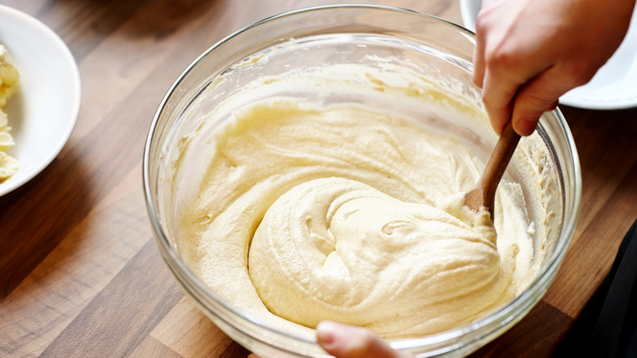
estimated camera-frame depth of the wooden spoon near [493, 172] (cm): 51.9
